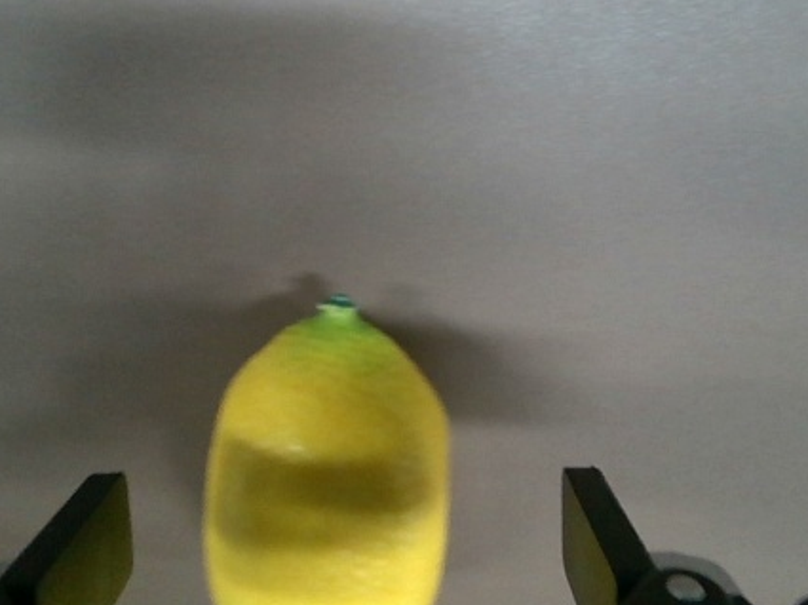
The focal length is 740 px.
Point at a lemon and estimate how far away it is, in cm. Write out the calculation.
Pixel: (329, 446)
Edge pixels: (208, 480), (447, 480)
Size in pixels = 447 − 208 = 239 px
Physical size ≈ 5.7 cm
Depth = focal length × physical size / size in pixels = 740 × 5.7 / 239 = 17.6 cm
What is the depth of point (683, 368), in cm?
21.4
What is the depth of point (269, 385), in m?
0.173
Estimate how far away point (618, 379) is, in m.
0.215
